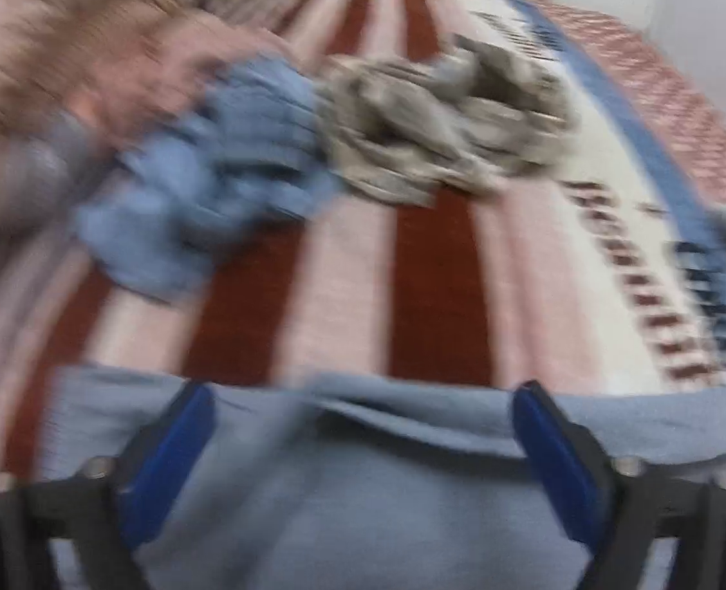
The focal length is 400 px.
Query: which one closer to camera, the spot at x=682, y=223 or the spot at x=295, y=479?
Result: the spot at x=295, y=479
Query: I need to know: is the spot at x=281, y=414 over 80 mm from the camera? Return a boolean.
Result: true
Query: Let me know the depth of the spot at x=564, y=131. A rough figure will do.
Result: 303 mm
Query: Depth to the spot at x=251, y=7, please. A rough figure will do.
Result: 797 mm
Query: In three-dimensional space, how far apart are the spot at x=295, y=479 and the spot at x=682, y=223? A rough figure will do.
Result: 412 mm
